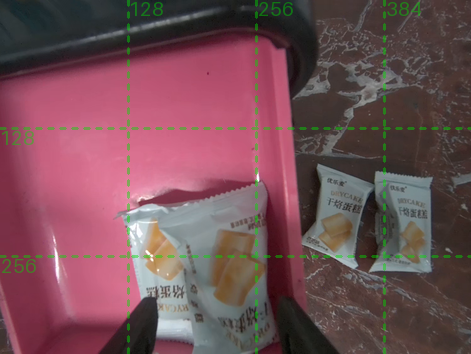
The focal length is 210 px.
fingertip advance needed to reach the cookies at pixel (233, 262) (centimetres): 1.4
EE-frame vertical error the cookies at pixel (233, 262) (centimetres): up: 1.2
